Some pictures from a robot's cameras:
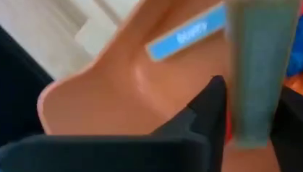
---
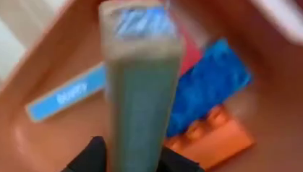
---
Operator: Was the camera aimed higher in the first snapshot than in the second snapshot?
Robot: No
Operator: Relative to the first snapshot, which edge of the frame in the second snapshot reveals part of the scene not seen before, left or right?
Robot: Right
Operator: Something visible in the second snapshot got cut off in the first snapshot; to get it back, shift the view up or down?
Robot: Up
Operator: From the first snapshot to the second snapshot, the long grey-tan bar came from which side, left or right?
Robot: Right
